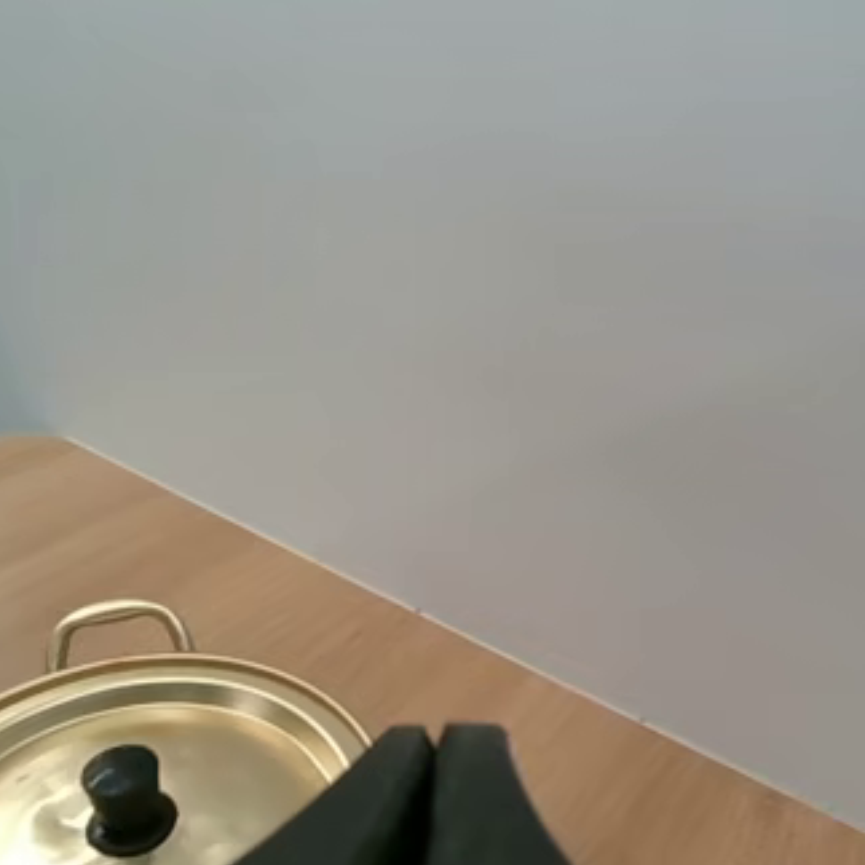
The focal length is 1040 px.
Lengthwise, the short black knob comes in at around 3 cm.
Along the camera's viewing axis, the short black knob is 32 cm out.
